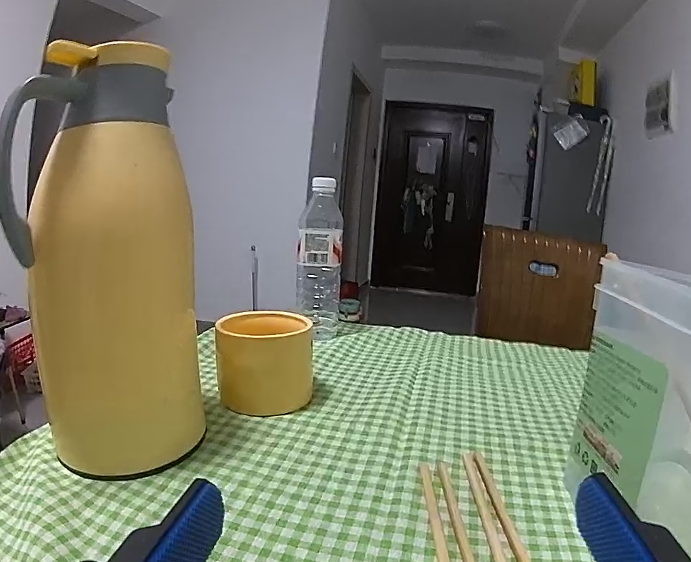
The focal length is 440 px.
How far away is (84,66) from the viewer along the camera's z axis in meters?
0.249

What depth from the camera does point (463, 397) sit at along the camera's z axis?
0.444 meters

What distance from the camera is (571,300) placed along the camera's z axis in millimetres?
1202

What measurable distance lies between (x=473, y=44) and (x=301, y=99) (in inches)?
92.18

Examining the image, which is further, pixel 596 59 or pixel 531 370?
pixel 596 59

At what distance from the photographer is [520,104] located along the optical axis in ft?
14.253

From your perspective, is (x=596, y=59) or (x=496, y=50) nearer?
(x=596, y=59)

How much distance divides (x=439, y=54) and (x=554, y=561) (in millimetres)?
4810

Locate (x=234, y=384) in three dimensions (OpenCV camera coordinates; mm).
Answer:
(-103, 91, 388)

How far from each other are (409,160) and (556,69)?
6.309ft

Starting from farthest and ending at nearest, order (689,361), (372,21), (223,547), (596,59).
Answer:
(372,21), (596,59), (223,547), (689,361)

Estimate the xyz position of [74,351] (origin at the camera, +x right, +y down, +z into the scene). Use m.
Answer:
(-0.184, 0.038, 0.253)

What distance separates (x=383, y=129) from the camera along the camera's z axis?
15.589ft

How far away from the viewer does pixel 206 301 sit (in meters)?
3.004

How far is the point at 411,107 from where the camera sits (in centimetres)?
463.5

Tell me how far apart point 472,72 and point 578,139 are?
2.129 meters

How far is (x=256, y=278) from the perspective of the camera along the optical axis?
289.2cm

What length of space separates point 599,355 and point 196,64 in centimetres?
323.4

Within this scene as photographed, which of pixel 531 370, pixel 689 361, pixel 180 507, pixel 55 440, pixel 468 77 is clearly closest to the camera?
pixel 180 507

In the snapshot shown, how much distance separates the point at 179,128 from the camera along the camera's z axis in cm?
285.3

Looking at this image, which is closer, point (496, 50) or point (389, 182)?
point (496, 50)

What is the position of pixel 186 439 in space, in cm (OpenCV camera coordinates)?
(-12.7, 11.7, 31.0)

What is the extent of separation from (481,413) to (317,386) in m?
0.174
